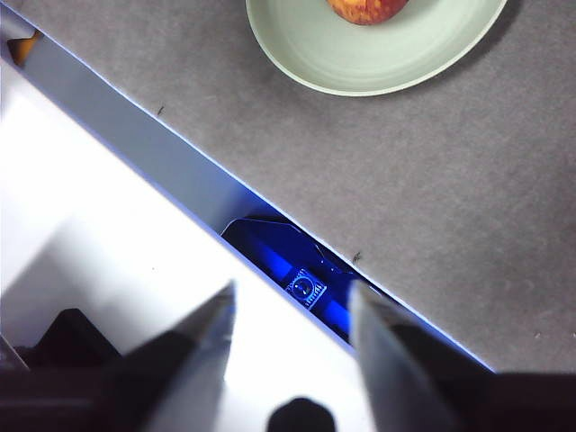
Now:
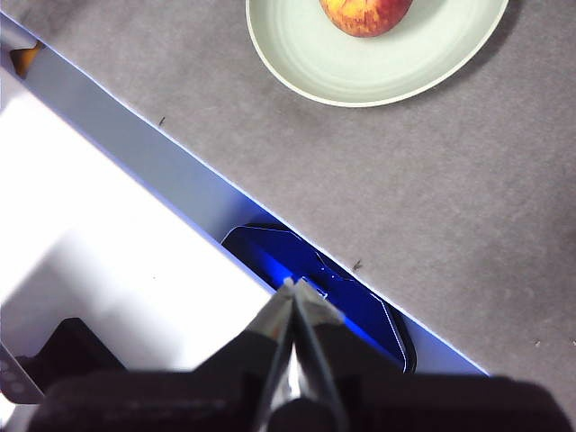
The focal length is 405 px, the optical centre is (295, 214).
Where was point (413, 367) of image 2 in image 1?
hidden
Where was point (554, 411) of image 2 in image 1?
on the gripper
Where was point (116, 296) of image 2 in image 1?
[115, 287]
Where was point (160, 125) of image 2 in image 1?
[159, 115]
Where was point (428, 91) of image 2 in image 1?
[431, 80]
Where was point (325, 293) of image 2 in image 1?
[324, 286]
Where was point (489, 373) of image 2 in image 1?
[489, 366]
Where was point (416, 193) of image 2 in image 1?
[416, 184]
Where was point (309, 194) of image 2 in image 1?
[308, 185]
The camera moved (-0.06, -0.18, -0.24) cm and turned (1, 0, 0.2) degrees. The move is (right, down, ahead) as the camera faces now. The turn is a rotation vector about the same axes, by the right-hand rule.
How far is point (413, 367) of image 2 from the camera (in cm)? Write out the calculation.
Match in image 1: hidden, so can't triangulate
Depth by eye: about 92.1 cm
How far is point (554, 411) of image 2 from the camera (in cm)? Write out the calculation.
Match in image 1: it moves with the camera, so can't triangulate
Depth by eye: about 5.4 cm
